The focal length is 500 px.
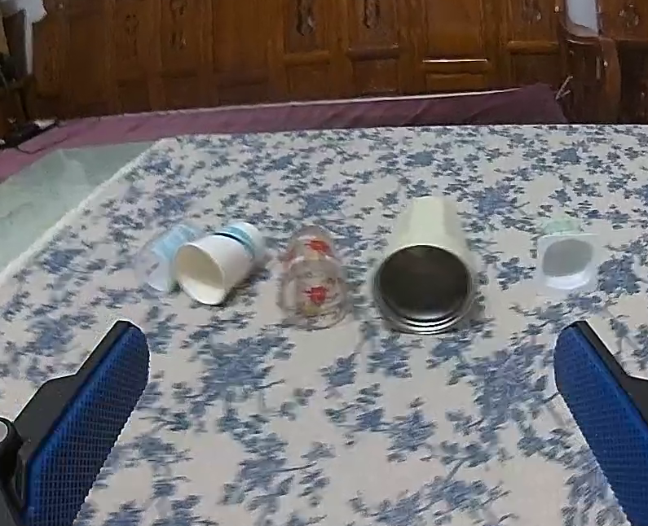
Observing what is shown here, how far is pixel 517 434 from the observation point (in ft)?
1.097

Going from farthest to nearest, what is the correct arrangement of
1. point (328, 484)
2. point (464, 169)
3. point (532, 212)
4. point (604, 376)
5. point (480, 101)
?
1. point (480, 101)
2. point (464, 169)
3. point (532, 212)
4. point (328, 484)
5. point (604, 376)

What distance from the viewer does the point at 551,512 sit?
27.6 centimetres

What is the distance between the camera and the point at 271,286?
53.9 cm

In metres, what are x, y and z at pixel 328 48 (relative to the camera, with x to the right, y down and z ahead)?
(0.009, -0.674, 1.484)

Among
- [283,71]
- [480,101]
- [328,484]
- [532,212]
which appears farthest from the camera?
[283,71]

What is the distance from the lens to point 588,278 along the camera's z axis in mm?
450

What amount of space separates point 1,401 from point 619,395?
0.519 metres

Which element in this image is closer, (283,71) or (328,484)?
(328,484)

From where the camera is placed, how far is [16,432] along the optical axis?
2.95 inches

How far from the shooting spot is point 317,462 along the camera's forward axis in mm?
346

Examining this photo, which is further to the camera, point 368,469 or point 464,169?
point 464,169

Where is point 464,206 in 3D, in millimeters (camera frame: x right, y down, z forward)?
(178, -70, 620)

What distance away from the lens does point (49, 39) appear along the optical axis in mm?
1787

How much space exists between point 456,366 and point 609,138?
0.577 meters

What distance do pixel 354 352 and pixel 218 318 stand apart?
0.149 m

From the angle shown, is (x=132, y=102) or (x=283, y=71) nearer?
(x=283, y=71)

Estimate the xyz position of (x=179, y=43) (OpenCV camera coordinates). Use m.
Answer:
(-0.529, -0.769, 1.624)

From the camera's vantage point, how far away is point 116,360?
102 millimetres

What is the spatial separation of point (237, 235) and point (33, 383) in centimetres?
27.4

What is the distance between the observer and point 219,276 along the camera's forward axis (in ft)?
1.635

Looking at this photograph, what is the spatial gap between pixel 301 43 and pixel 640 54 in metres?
1.039

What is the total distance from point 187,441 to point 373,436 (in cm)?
14.6
